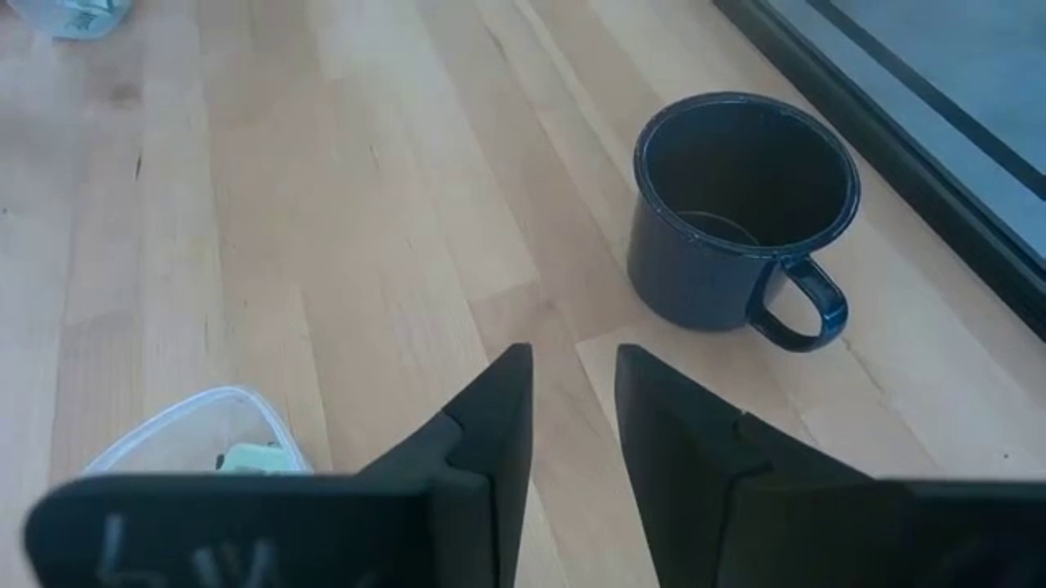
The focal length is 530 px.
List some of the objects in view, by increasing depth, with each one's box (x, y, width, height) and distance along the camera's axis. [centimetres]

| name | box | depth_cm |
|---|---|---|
| light green object | [217, 443, 82, 31] | 24.4 |
| clear plastic container | [85, 385, 227, 89] | 27.7 |
| dark blue enamel mug | [628, 91, 232, 260] | 31.0 |

